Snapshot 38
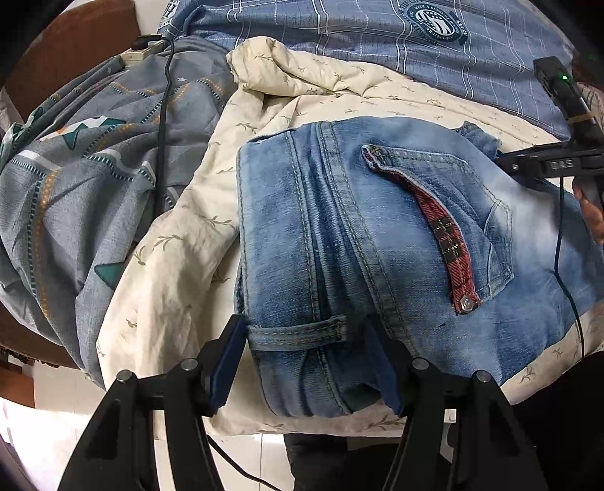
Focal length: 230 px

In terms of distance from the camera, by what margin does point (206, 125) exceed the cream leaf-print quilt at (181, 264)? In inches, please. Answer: Approx. 4 inches.
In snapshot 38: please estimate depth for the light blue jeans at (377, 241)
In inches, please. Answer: Approx. 4 inches.
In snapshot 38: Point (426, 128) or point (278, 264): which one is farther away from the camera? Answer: Point (426, 128).
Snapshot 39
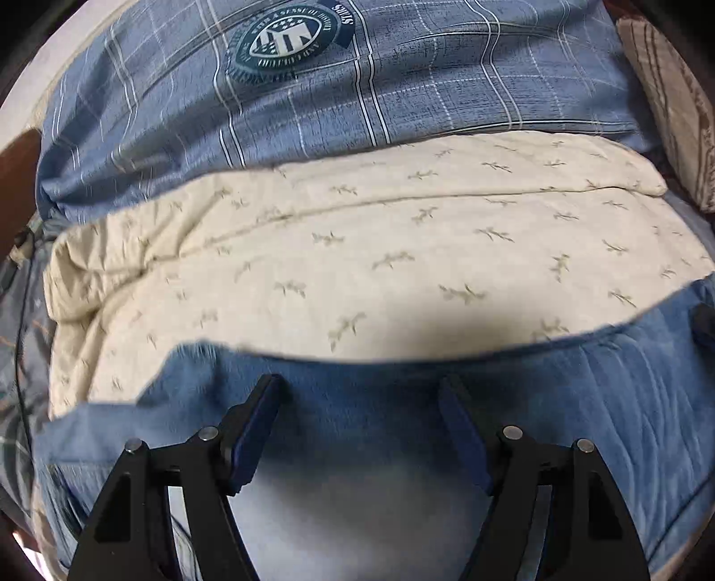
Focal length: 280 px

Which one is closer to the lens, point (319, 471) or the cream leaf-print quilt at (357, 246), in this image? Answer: Point (319, 471).
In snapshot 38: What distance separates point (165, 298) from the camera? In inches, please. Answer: Approx. 4 inches.
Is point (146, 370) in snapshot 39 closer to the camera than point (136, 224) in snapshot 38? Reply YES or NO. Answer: NO.
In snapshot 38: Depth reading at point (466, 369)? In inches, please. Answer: Approx. 4 inches.
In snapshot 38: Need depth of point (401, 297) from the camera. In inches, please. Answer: Approx. 4 inches.
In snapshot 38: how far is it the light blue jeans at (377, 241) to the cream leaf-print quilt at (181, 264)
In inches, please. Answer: Approx. 4 inches.
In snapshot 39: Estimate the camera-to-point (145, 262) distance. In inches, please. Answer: Approx. 10 inches.
